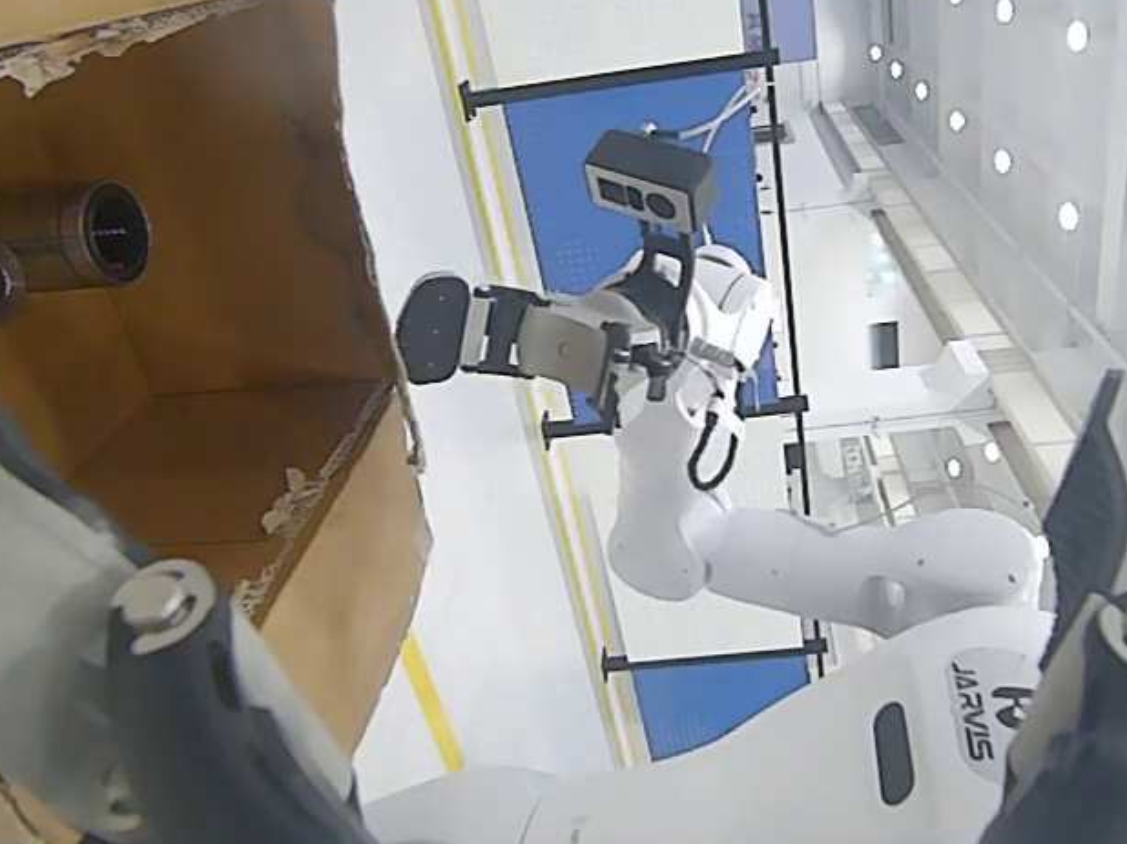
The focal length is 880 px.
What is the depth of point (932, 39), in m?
8.423
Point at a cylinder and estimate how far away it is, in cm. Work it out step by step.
Location: (86, 230)
Endpoints: (45, 186), (53, 290)
Apparent span = √((53 − 45)² + (290 − 186)²) = 104 px
Actual span ≈ 4.8 cm
Depth = focal length × actual span / apparent span = 880 × 4.8 / 104 = 40.6 cm
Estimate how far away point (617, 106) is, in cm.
310.0
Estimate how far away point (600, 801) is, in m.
0.599
